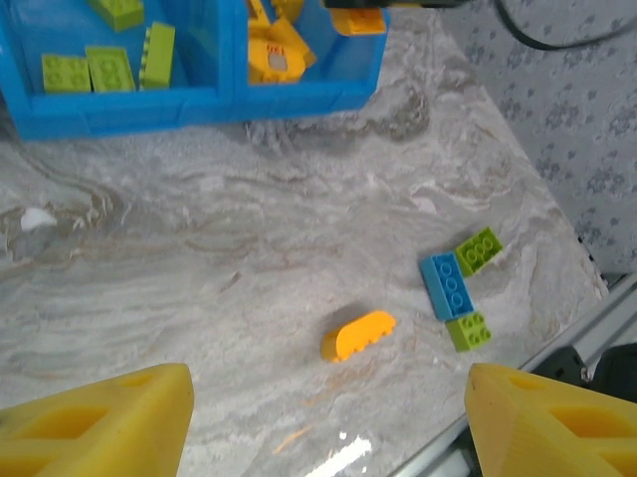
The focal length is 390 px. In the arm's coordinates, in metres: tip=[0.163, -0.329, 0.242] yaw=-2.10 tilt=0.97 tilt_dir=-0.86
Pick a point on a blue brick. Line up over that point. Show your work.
Blue brick: at (441, 272)
Spot straight below the gripper: (197, 412)
Error right in the picture ≈ 0.214 m
Error up in the picture ≈ 0.130 m
Picture right, in the arm's axes = (cos(yaw), sin(yaw)) = (cos(-2.10), sin(-2.10)) = (-0.505, -0.863)
Picture up, in the arm's axes = (-sin(yaw), cos(yaw)) = (0.863, -0.505)
Move = error right × picture right + error up × picture up = 0.214 × (-0.505, -0.863) + 0.130 × (0.863, -0.505) = (0.004, -0.250) m
New position = tip + move = (0.163, -0.329) + (0.004, -0.250) = (0.167, -0.579) m
Distance to move = √(0.004² + (-0.250)²) = 0.250 m
Already lined up (within 0.02 m)? 0.250 ≥ 0.02, so no
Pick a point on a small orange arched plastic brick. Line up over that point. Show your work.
Small orange arched plastic brick: at (345, 340)
Spot straight below the gripper: (197, 412)
Error right in the picture ≈ 0.103 m
Error up in the picture ≈ 0.053 m
Picture right, in the arm's axes = (cos(yaw), sin(yaw)) = (cos(-2.10), sin(-2.10)) = (-0.505, -0.863)
Picture up, in the arm's axes = (-sin(yaw), cos(yaw)) = (0.863, -0.505)
Move = error right × picture right + error up × picture up = 0.103 × (-0.505, -0.863) + 0.053 × (0.863, -0.505) = (-0.006, -0.116) m
New position = tip + move = (0.163, -0.329) + (-0.006, -0.116) = (0.157, -0.445) m
Distance to move = √((-0.006)² + (-0.116)²) = 0.116 m
Already lined up (within 0.02 m)? 0.116 ≥ 0.02, so no
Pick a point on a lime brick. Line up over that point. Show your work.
Lime brick: at (65, 74)
Spot straight below the gripper: (197, 412)
Error right in the picture ≈ -0.140 m
Error up in the picture ≈ 0.244 m
Picture right, in the arm's axes = (cos(yaw), sin(yaw)) = (cos(-2.10), sin(-2.10)) = (-0.505, -0.863)
Picture up, in the arm's axes = (-sin(yaw), cos(yaw)) = (0.863, -0.505)
Move = error right × picture right + error up × picture up = -0.140 × (-0.505, -0.863) + 0.244 × (0.863, -0.505) = (0.281, -0.002) m
New position = tip + move = (0.163, -0.329) + (0.281, -0.002) = (0.444, -0.331) m
Distance to move = √(0.281² + (-0.002)²) = 0.281 m
Already lined up (within 0.02 m)? 0.281 ≥ 0.02, so no
